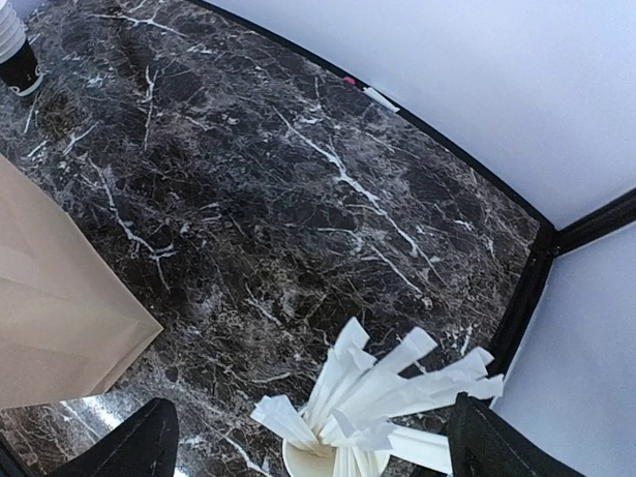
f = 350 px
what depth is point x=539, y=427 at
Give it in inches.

I'd estimate 12.2 in.

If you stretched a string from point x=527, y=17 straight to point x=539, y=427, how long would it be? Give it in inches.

Around 18.1 in, point to point.

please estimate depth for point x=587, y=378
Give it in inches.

The depth is 11.4 in.

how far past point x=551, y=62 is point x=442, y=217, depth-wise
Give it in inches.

Point x=442, y=217 is farther by 5.4 in.

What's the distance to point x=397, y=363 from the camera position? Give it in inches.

6.7 in or so.

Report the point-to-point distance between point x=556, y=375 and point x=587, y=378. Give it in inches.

My estimate is 2.2 in.

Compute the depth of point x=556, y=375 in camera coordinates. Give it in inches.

Close to 13.5 in.

